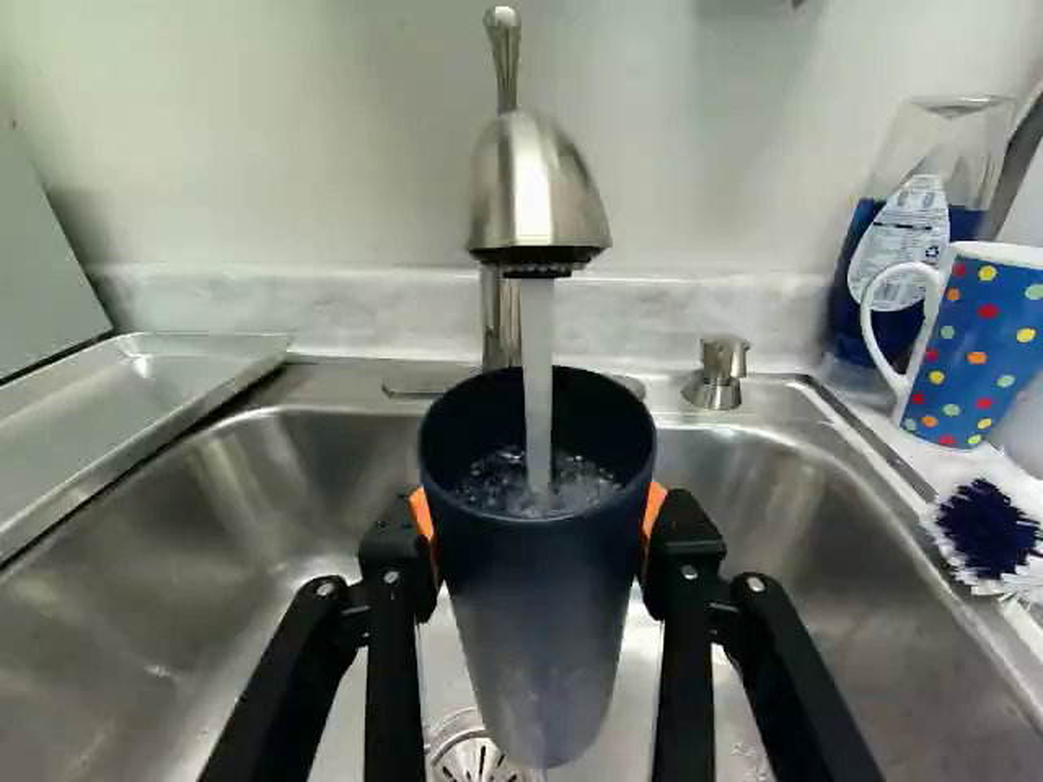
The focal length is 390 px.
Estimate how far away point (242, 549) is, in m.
0.377
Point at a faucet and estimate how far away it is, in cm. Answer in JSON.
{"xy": [711, 390], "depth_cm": 35.8}
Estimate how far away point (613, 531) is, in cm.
9.4
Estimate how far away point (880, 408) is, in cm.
35.6
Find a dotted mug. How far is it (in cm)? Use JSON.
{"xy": [980, 342], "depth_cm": 26.3}
